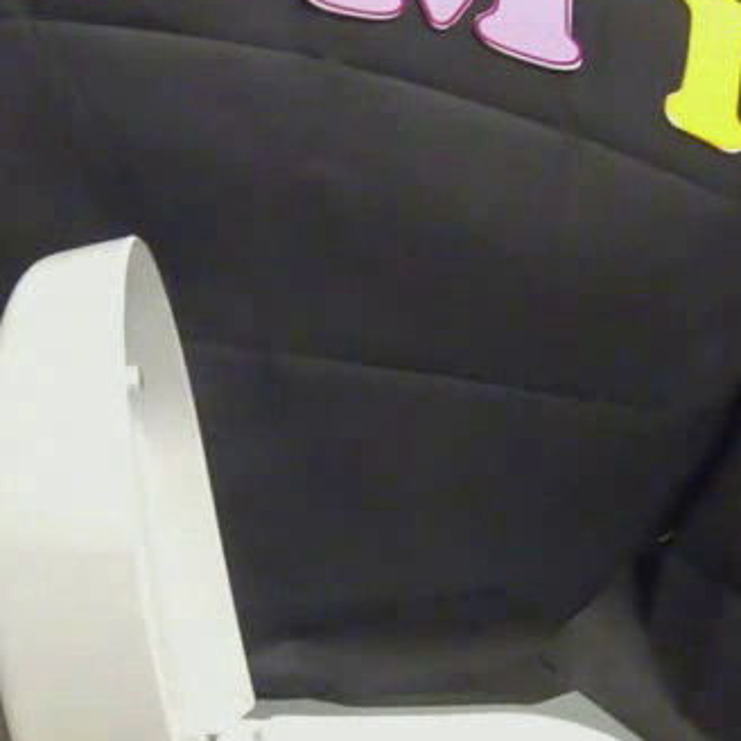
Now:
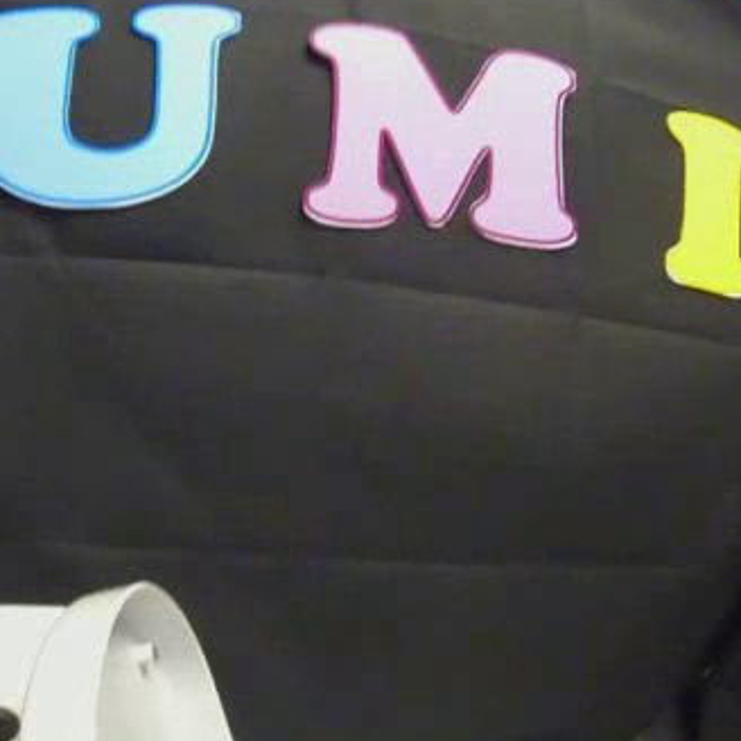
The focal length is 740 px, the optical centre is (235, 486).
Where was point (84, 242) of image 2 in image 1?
[61, 9]
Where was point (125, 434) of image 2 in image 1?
[80, 209]
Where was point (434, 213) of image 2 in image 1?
[440, 16]
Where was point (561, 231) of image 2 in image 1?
[566, 54]
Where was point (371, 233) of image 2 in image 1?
[373, 24]
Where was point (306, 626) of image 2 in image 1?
[262, 442]
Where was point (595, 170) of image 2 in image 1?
[603, 8]
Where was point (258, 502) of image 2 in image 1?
[222, 294]
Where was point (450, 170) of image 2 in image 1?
out of view
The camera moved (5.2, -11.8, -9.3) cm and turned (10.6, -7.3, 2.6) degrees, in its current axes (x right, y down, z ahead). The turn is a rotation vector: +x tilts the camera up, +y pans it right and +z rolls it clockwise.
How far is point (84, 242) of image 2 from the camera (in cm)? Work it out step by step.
Match in image 1: (61, 9)
Lens distortion: too large to triangulate
Estimated depth ≈ 79.6 cm
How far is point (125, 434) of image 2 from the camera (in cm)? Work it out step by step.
Match in image 1: (80, 209)
Lens distortion: too large to triangulate
Estimated depth ≈ 86.7 cm
